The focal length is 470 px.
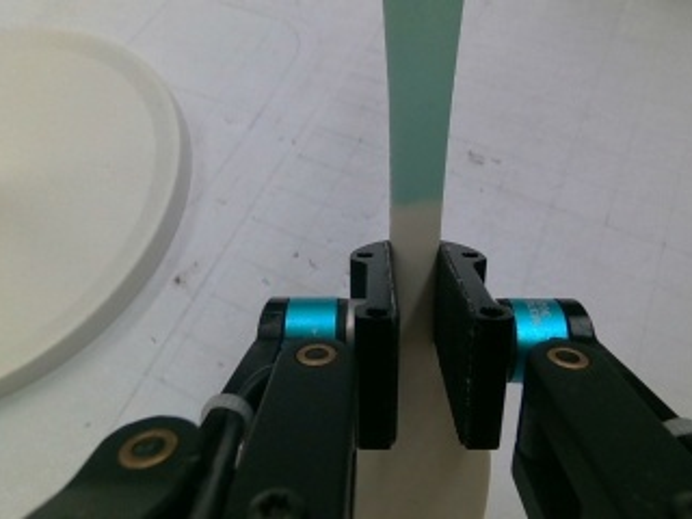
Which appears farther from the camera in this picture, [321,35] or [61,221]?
[321,35]

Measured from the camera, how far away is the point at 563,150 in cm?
21.8

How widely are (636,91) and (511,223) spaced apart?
0.10 metres

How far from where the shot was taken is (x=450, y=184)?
216 mm

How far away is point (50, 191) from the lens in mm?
223

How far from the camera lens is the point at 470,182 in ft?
0.71

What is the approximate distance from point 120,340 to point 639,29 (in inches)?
11.94

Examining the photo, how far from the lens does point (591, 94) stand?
0.23 meters

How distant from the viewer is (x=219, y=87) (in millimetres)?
256

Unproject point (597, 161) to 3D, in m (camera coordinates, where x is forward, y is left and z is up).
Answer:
(0.213, -0.118, 0.046)

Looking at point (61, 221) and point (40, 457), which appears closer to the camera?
point (40, 457)

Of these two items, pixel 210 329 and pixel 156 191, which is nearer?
pixel 210 329

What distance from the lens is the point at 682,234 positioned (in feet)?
0.64

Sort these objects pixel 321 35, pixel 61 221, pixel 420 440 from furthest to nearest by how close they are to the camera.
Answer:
pixel 321 35 > pixel 61 221 > pixel 420 440

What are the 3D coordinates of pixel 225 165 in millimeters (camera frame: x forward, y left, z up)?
(233, 59, 46)

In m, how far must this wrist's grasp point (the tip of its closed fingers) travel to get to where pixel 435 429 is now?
0.03

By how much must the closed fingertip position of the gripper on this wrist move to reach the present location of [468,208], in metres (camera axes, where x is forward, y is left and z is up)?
(0.097, -0.040, 0.030)

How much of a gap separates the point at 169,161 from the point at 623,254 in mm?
208

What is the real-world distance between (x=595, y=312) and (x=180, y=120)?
0.698ft

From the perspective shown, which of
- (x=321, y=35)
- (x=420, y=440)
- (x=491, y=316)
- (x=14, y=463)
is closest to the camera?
(x=491, y=316)

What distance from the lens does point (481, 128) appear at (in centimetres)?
22.8

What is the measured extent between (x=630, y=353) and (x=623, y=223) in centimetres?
5.8

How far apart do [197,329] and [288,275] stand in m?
0.04

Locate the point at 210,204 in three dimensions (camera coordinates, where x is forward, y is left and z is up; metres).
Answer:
(0.224, 0.063, 0.026)

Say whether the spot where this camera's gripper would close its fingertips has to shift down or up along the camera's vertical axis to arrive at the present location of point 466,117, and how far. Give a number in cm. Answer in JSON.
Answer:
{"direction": "up", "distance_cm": 7.8}

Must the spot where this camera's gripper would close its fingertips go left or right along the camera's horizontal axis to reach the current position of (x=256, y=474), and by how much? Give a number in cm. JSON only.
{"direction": "left", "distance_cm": 2.4}

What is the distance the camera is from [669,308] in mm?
181
